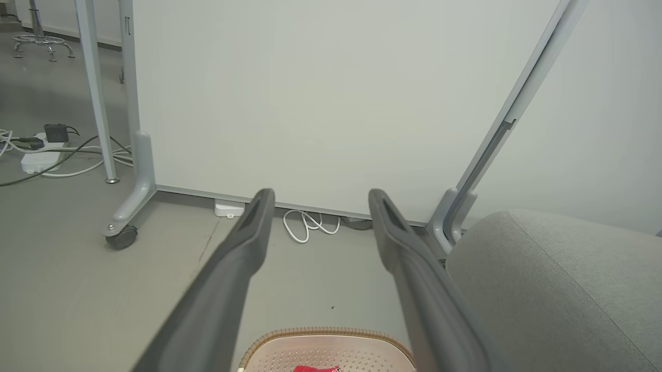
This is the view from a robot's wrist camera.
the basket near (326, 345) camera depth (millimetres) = 427
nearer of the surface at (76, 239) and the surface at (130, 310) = surface at (130, 310)
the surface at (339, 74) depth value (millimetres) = 627
